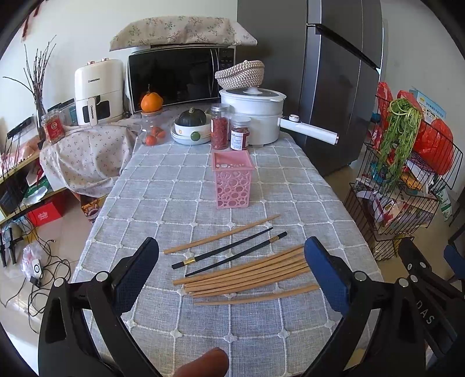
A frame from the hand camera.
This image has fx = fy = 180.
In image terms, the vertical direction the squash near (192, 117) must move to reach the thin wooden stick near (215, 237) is down.
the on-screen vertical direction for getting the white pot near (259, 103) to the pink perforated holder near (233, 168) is down
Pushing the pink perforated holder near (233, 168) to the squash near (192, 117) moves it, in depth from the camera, farther
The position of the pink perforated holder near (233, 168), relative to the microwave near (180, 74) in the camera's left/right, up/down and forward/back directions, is 21.2 cm right, 42.8 cm down and 27.0 cm back.
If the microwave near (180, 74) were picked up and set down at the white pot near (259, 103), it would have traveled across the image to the right.
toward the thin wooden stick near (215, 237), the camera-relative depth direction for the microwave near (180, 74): closer
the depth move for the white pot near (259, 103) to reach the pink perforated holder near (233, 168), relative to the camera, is closer
